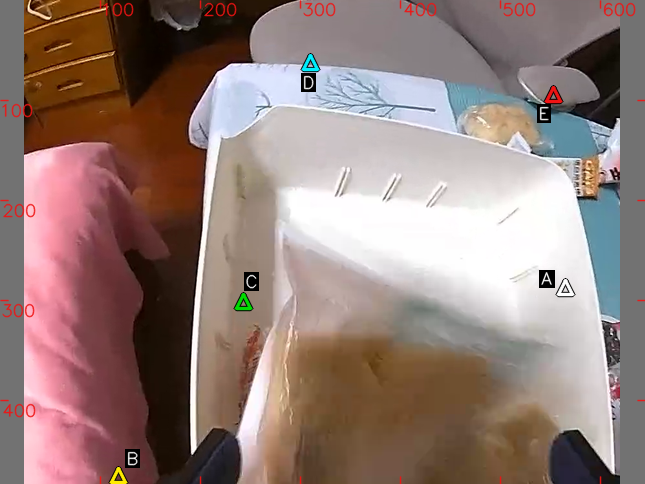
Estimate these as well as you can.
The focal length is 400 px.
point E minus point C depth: 15 centimetres
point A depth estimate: 25 centimetres
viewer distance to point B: 36 centimetres
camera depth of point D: 67 centimetres
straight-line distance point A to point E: 30 centimetres
